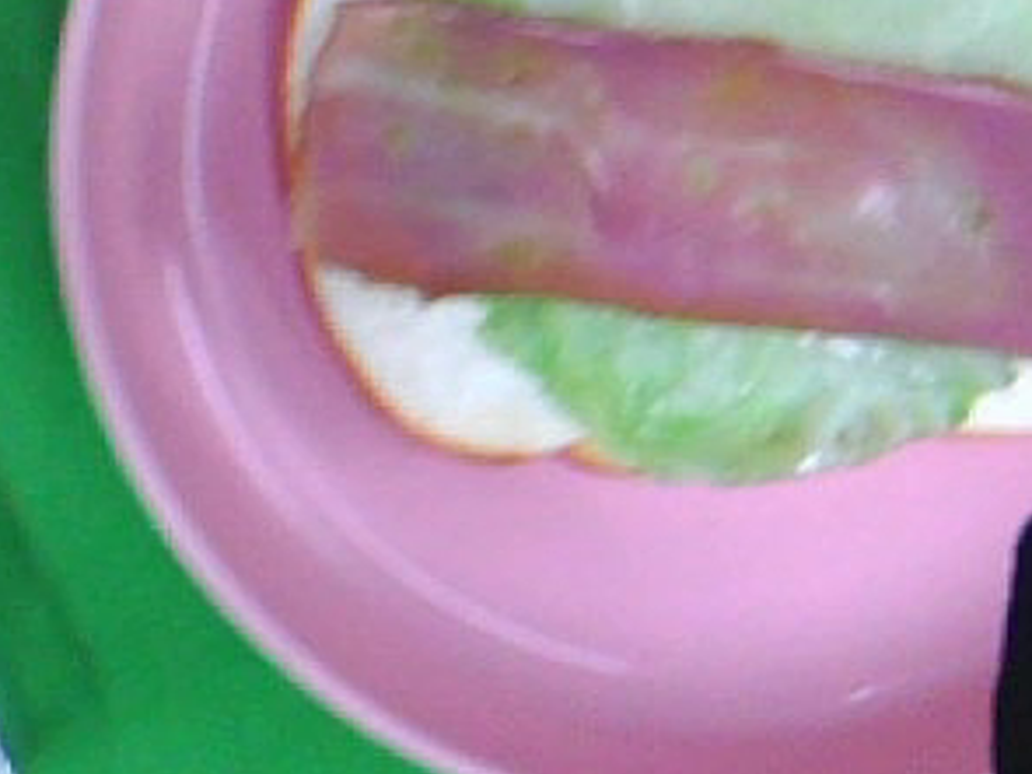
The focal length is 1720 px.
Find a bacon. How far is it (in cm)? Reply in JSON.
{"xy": [484, 148], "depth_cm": 25.5}
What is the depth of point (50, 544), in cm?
28.2
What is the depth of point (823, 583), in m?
0.293
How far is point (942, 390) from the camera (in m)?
0.272
